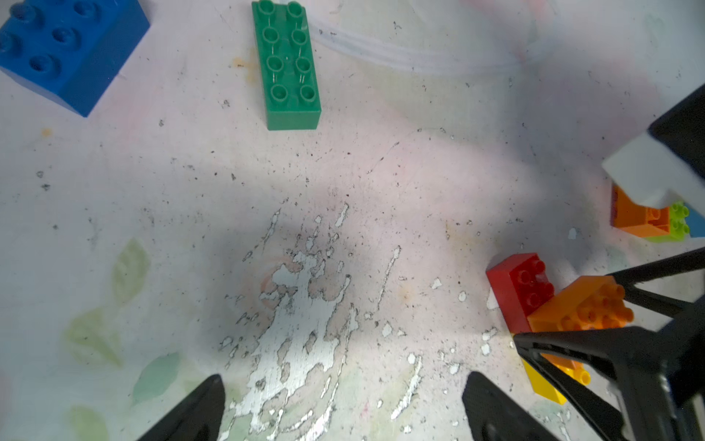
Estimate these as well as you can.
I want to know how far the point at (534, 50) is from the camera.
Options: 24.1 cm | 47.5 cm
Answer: 24.1 cm
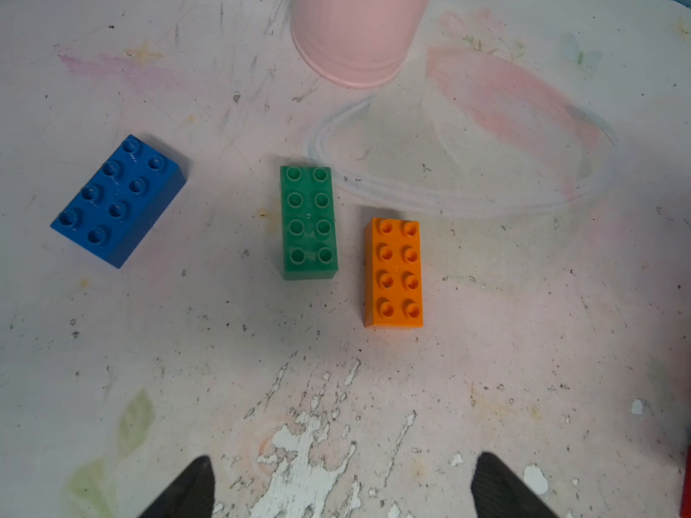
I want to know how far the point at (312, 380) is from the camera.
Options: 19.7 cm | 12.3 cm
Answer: 19.7 cm
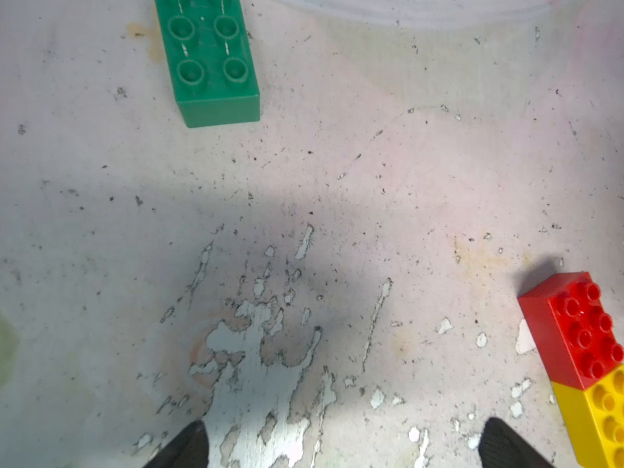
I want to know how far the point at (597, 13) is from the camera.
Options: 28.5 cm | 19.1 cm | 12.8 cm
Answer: 19.1 cm
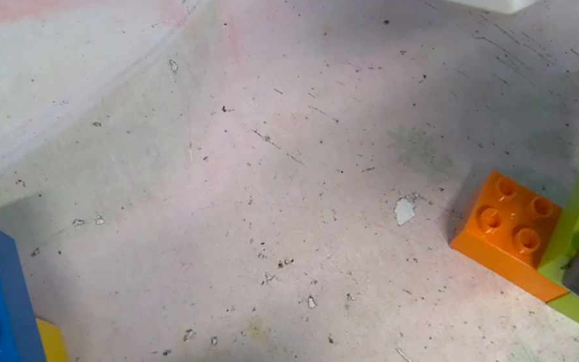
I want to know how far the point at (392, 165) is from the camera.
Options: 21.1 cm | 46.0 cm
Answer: 21.1 cm
